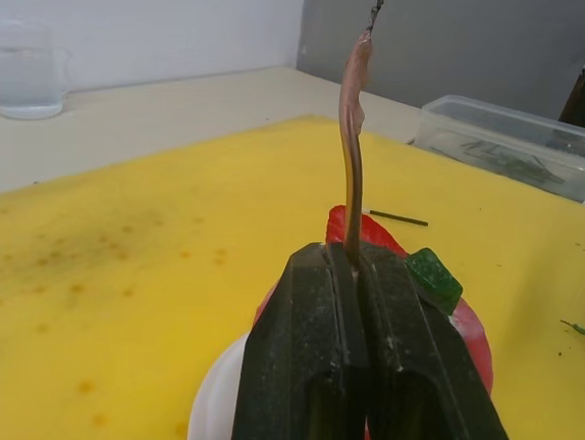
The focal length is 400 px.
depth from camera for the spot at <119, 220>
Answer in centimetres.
Close to 27.6 cm.
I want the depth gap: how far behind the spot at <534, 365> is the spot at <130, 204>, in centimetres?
Around 9.2 cm, I think.
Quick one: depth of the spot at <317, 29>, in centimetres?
Roughly 88.3 cm from the viewpoint.
